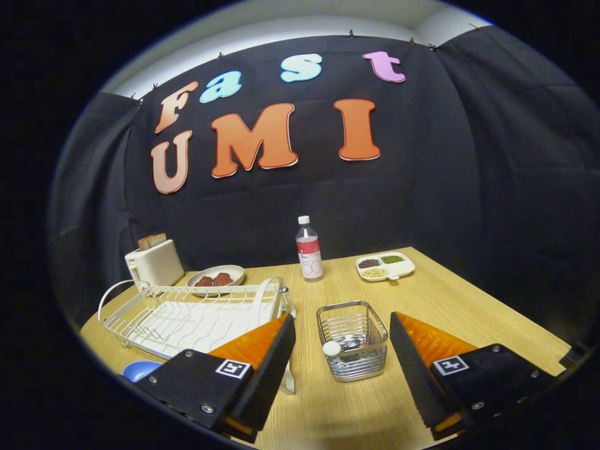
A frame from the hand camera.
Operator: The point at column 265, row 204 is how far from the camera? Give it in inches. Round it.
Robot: I'd estimate 29 inches.
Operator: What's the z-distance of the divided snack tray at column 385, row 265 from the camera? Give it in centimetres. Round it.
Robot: It's 49 centimetres away.
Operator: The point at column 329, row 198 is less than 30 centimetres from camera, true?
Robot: Nope.
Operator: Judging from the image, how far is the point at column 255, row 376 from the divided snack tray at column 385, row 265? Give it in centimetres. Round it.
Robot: Looks like 49 centimetres.
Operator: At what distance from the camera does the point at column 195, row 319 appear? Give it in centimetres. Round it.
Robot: About 38 centimetres from the camera.
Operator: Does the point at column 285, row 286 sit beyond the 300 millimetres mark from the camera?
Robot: Yep.
